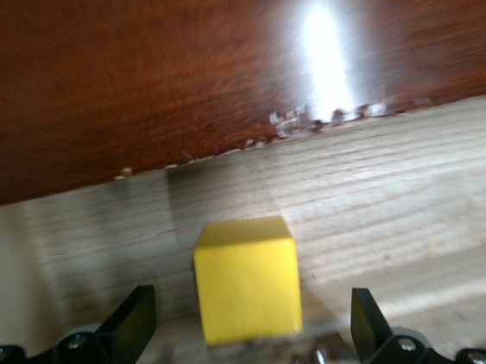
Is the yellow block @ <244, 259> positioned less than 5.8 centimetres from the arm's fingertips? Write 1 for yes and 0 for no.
1
